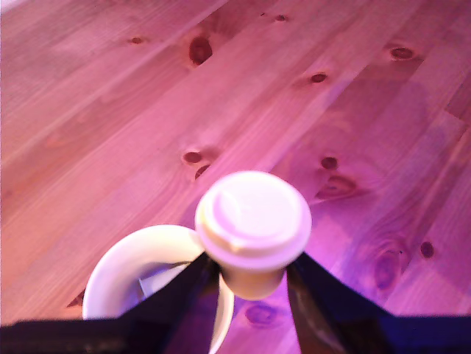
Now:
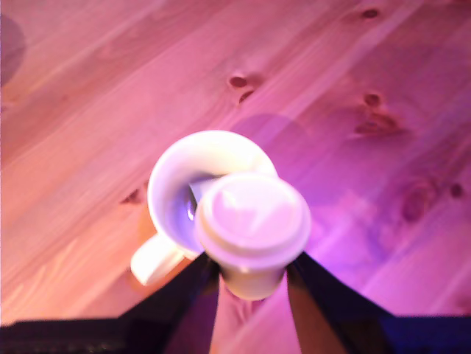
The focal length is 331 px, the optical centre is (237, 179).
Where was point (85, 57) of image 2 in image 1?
[32, 147]
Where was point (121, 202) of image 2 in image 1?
[69, 305]
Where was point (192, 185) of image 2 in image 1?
[142, 280]
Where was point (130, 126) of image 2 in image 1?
[79, 216]
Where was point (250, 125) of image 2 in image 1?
hidden
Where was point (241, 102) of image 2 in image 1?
[196, 177]
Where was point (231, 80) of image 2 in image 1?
[185, 156]
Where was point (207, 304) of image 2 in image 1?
on the gripper
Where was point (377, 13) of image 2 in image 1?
[324, 77]
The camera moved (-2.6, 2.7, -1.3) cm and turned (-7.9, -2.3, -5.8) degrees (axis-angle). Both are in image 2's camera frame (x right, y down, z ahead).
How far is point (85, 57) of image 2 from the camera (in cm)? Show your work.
Match in image 1: (32, 147)
Lens distortion: small
Without the rotation = (32, 147) rotated by (7.9, 2.3, 5.8) degrees = (51, 81)
Parallax in x = 51 − 85 = -34 px
Pixels from centre = 51 − 237 = -186 px
Depth = (focal length × move right − pixels from centre × move ahead) ÷ parallax = (331 × (-2.6) − (-186) × (-1.3)) ÷ (-34) = (-860.6 − 241.8) ÷ (-34) = -1102.4 ÷ (-34) = 32.4 cm
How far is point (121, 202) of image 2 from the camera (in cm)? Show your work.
Match in image 1: (69, 305)
Lens distortion: small
Without the rotation = (69, 305) rotated by (7.9, 2.3, 5.8) degrees = (82, 238)
Parallax in x = 82 − 121 = -39 px
Pixels from centre = 82 − 237 = -155 px
Depth = (focal length × move right − pixels from centre × move ahead) ÷ parallax = (331 × (-2.6) − (-155) × (-1.3)) ÷ (-39) = (-860.6 − 201.5) ÷ (-39) = -1062.1 ÷ (-39) = 27.2 cm
